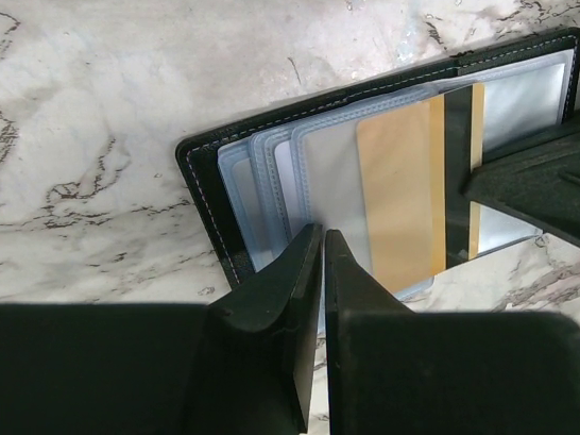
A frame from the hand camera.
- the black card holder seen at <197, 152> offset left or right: 0.037 m left
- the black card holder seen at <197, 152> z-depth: 0.129 m
